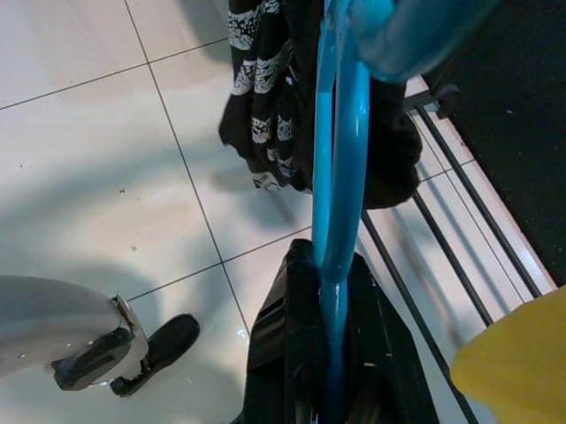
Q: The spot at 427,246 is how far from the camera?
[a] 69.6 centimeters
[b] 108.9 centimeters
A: [a]
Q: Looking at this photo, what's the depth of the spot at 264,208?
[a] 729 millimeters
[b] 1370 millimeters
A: [a]
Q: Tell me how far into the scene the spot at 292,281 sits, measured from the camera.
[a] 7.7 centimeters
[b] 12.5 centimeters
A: [a]
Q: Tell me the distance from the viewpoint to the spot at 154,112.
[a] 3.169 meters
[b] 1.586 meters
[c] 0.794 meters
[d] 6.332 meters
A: [c]
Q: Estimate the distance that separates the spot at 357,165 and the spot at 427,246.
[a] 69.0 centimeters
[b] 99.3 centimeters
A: [a]
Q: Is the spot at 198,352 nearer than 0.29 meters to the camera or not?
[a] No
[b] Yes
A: [a]
